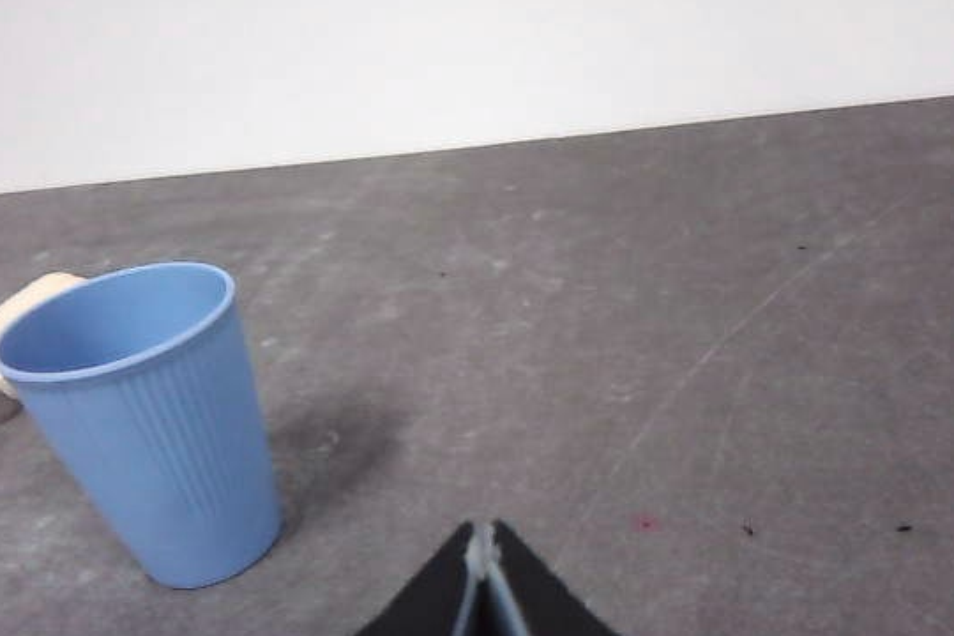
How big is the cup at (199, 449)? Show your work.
Actual span ≈ 12.4 cm
Edges: (86, 282), (267, 548)
Span in the image = sqrt((267 - 86)^2 + (548 - 282)^2) = 322 px
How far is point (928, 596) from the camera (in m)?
0.256
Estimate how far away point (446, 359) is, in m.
0.427
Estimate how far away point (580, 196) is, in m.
0.599
